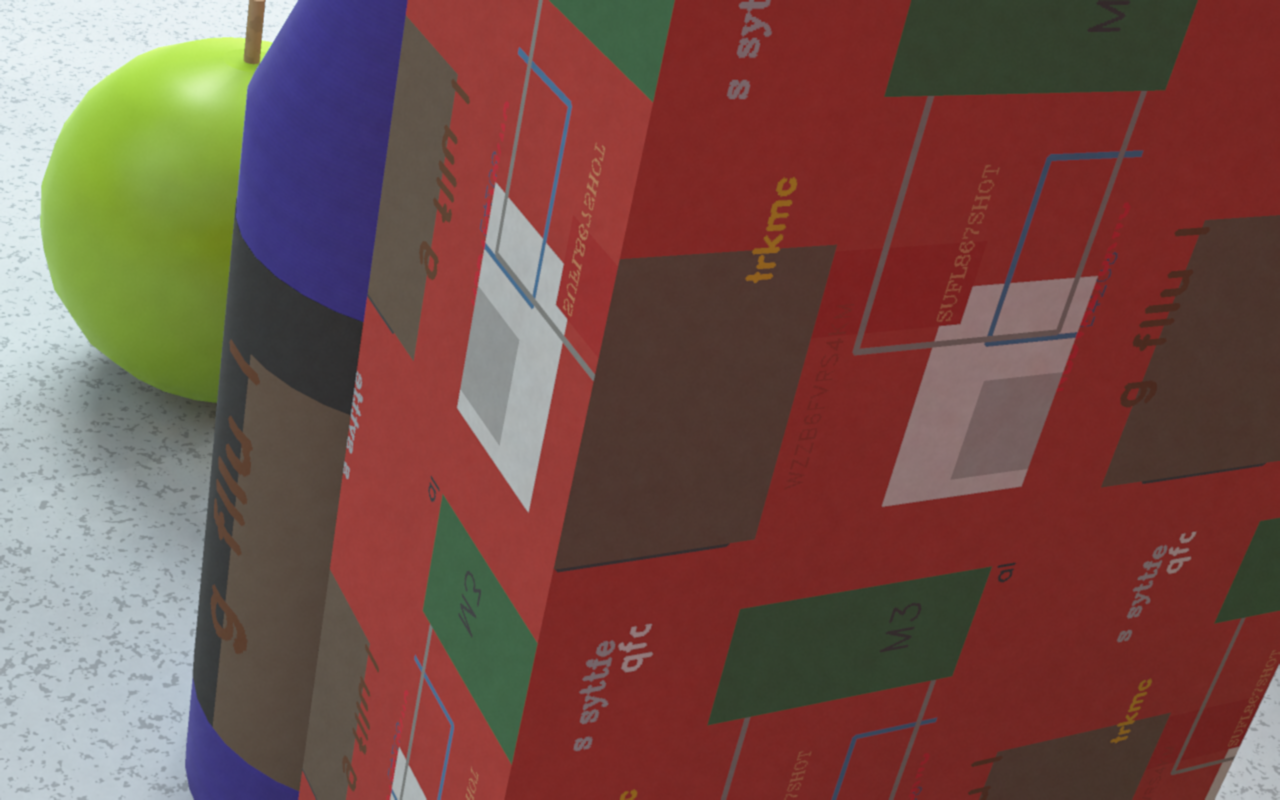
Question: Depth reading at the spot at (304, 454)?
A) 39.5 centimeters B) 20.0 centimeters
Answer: B

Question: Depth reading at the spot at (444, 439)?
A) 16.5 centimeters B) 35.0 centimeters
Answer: A

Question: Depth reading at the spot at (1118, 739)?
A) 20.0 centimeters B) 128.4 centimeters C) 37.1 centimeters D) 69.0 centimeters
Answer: A

